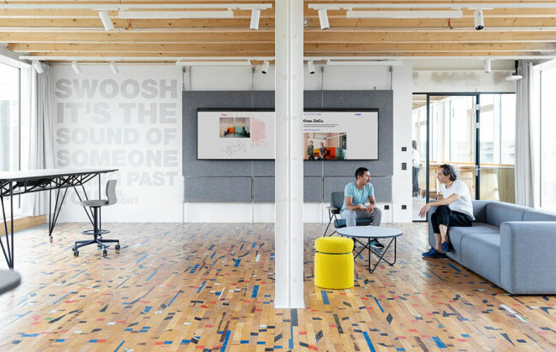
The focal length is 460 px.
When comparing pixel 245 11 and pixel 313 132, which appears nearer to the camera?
pixel 245 11

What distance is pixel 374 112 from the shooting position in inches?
326

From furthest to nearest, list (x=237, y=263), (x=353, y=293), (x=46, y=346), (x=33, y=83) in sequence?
(x=33, y=83) > (x=237, y=263) > (x=353, y=293) > (x=46, y=346)

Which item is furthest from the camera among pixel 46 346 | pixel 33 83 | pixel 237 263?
pixel 33 83

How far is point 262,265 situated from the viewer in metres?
5.20

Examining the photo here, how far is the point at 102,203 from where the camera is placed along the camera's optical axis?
234 inches

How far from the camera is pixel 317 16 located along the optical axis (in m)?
5.61

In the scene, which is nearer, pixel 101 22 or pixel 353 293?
pixel 353 293

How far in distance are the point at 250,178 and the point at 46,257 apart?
3707 mm

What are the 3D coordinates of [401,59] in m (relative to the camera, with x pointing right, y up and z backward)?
(2.20, 2.08, -8.04)

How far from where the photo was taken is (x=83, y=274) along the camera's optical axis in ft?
15.9

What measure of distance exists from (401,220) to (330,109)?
7.99 ft

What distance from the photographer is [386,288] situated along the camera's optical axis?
4.30 m

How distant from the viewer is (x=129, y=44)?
718cm

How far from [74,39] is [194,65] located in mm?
1884

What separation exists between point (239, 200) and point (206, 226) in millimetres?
766

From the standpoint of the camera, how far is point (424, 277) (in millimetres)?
4676

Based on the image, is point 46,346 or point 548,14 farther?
point 548,14

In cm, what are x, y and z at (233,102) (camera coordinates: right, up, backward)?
(-81, 136, -838)

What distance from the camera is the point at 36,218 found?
8079 millimetres

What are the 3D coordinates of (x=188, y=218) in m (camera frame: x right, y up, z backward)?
(-1.66, -0.78, -8.52)

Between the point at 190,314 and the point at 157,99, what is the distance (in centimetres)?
570

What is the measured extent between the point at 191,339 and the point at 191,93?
5945 mm
